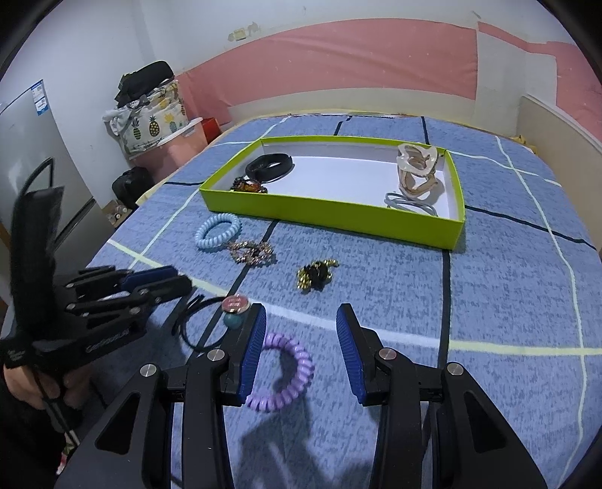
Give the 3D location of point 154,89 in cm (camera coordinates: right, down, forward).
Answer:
(-86.5, -97.3, 91.8)

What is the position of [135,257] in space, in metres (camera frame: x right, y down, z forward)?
(-0.209, 0.007, 0.241)

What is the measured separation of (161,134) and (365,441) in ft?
5.07

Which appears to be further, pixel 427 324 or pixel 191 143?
pixel 191 143

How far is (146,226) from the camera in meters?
0.29

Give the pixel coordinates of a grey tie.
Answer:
(410,201)

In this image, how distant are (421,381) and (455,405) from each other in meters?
0.02

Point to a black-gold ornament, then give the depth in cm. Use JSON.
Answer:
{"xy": [316, 274], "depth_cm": 16.7}

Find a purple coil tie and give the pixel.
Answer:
(280, 372)

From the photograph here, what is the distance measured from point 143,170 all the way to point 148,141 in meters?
0.24

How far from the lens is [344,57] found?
0.97 meters

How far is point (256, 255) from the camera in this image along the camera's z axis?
20.1cm

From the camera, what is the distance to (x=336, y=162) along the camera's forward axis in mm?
294

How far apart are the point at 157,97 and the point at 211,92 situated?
635 mm

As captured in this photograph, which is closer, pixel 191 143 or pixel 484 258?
pixel 484 258

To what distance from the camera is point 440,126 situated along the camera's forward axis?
33.9 cm

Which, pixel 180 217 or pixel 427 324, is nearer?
pixel 427 324

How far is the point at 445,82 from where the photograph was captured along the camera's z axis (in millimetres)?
823

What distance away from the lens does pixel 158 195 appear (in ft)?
1.15

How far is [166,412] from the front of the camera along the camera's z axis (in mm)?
54
